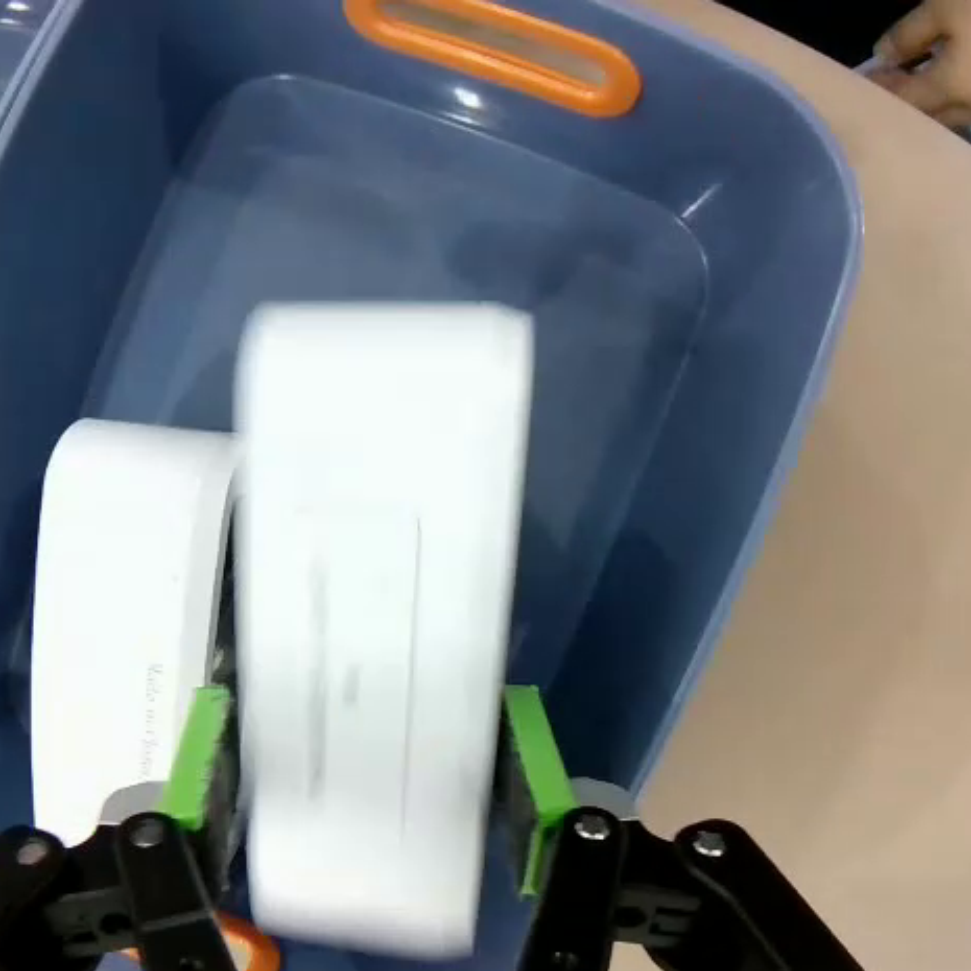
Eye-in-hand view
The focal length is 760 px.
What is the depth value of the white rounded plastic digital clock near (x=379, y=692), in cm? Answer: roughly 16 centimetres
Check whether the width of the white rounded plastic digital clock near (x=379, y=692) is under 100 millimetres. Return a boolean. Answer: true
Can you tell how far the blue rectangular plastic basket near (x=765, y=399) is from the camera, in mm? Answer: roughly 155 millimetres
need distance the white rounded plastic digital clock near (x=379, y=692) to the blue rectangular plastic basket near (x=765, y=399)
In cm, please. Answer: roughly 11 centimetres
